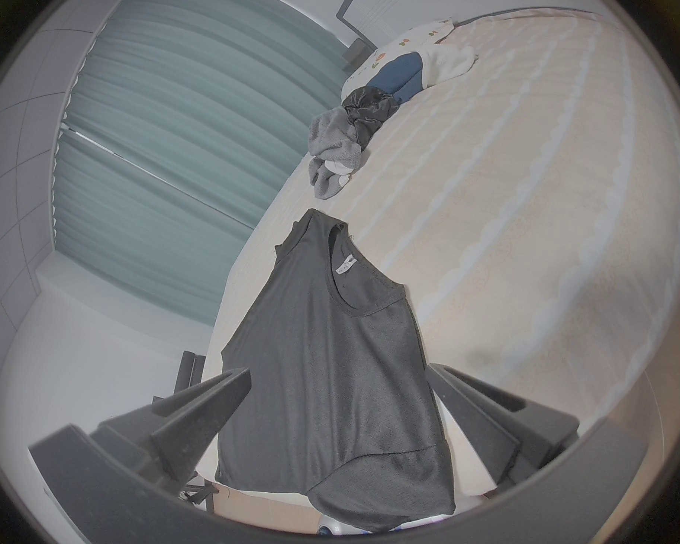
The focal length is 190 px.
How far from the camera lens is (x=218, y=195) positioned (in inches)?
56.42

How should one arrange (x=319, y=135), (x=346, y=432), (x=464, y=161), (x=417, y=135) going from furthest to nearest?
1. (x=319, y=135)
2. (x=417, y=135)
3. (x=464, y=161)
4. (x=346, y=432)

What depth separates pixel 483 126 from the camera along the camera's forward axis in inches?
6.87

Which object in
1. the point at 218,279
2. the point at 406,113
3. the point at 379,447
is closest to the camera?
the point at 379,447

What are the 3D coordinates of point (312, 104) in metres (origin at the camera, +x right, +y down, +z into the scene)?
(-0.201, -1.297, 1.189)

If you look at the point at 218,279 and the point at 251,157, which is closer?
the point at 251,157

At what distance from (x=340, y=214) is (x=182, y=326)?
2731 mm

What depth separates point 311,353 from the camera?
0.810 ft

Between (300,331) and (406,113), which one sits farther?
(406,113)

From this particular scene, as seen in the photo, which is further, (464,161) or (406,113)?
(406,113)

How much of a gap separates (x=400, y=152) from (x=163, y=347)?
2791mm

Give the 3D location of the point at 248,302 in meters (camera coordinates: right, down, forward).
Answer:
(-0.308, 0.102, 0.608)

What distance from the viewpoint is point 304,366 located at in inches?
9.63

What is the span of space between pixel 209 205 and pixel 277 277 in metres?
1.55

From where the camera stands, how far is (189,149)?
1128 mm

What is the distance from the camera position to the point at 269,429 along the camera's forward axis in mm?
241

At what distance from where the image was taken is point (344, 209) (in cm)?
35.1

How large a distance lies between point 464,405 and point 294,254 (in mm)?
411

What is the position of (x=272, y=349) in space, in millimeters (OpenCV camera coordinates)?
(-127, 147, 336)

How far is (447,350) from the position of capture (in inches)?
5.19

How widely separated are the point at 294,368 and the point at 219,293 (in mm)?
2306

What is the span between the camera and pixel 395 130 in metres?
0.34

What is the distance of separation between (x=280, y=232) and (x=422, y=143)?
53.3cm
